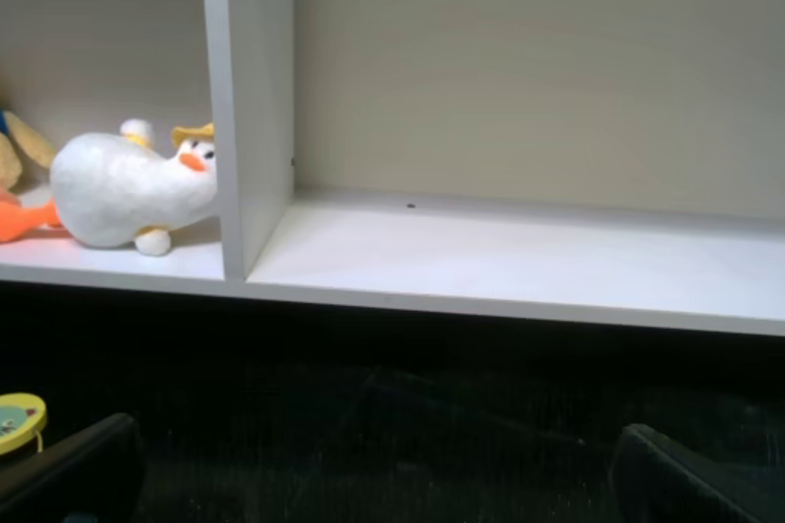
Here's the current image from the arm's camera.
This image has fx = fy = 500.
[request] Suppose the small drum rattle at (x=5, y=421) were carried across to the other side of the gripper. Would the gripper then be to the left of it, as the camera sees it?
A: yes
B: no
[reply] A
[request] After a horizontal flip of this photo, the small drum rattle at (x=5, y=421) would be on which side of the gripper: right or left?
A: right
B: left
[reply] A
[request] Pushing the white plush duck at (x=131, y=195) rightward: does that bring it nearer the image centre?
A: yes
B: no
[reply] A
